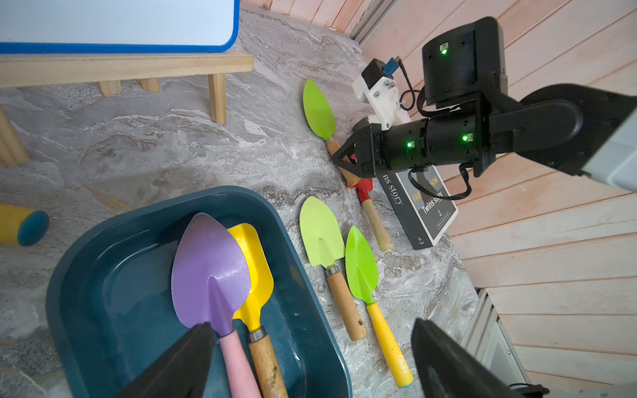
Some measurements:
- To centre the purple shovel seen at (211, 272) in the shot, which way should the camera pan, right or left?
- left
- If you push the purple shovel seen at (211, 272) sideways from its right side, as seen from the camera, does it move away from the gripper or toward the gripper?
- away from the gripper
